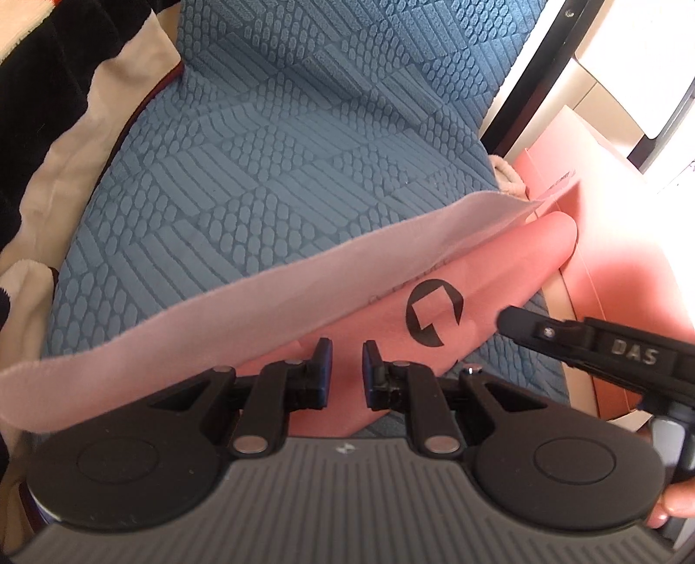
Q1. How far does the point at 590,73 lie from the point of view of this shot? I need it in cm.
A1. The point at 590,73 sits about 25.5 centimetres away.

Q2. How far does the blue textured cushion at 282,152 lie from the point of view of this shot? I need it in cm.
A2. The blue textured cushion at 282,152 sits about 23.6 centimetres away.

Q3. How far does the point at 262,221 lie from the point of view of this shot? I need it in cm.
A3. The point at 262,221 sits about 19.8 centimetres away.

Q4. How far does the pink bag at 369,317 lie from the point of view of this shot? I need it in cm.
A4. The pink bag at 369,317 sits about 17.5 centimetres away.

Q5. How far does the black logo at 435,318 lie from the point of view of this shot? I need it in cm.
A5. The black logo at 435,318 sits about 18.8 centimetres away.

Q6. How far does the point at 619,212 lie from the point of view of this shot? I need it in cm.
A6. The point at 619,212 sits about 23.9 centimetres away.

